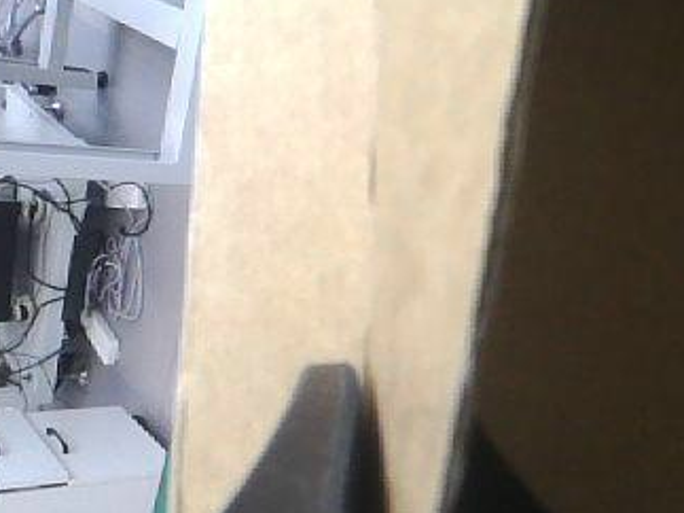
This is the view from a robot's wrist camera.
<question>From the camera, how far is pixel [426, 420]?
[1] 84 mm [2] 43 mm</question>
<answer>[1]</answer>
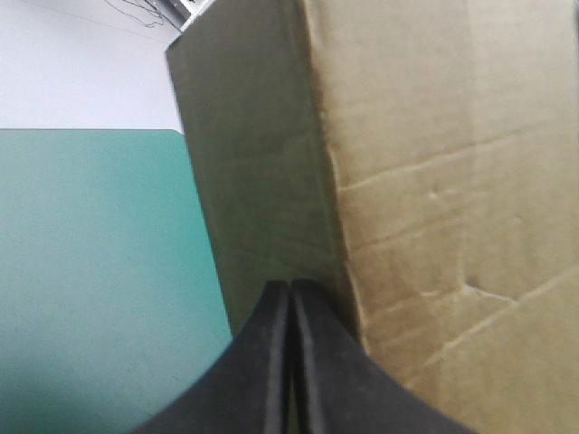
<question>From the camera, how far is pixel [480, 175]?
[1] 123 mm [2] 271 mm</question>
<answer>[1]</answer>
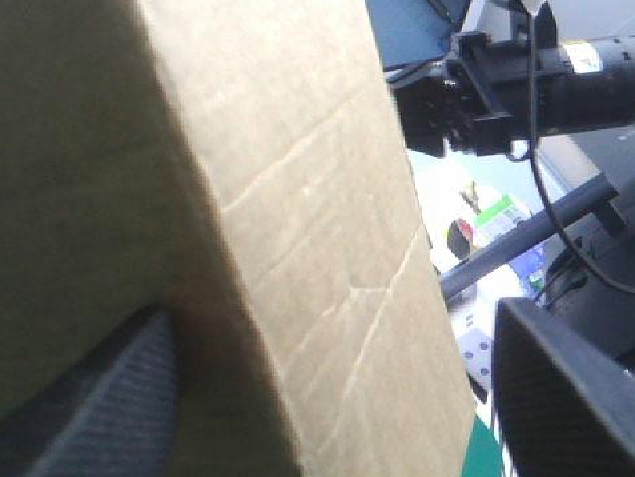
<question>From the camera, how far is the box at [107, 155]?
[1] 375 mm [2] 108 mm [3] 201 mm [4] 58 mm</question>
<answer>[2]</answer>
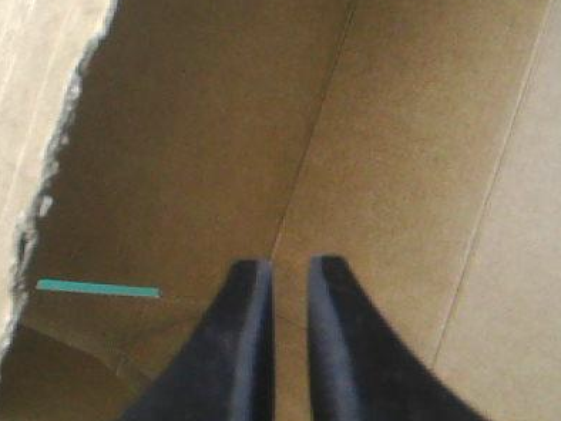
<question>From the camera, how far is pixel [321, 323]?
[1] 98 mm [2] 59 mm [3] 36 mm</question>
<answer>[1]</answer>
